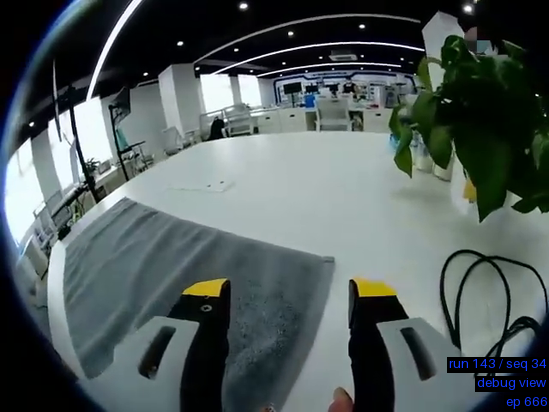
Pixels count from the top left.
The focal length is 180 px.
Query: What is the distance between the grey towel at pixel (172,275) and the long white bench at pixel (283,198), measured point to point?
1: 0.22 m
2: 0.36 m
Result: 1
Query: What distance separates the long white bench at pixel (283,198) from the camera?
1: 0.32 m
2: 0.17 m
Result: 1
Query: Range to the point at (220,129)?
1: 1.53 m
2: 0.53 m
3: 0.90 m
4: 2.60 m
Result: 4
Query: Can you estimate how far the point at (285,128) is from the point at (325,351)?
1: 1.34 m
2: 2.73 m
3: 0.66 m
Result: 2
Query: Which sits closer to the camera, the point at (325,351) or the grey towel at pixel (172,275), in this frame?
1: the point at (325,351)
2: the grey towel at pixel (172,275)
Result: 1
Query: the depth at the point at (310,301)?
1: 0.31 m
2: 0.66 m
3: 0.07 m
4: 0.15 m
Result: 4
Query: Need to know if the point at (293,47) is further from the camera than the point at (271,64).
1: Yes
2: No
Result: 2
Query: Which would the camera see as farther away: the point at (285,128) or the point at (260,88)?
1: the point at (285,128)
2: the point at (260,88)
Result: 2
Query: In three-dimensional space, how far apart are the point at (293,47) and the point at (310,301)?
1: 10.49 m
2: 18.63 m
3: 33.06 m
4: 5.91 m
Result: 4
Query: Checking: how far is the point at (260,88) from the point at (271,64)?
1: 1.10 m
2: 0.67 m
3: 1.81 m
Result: 1
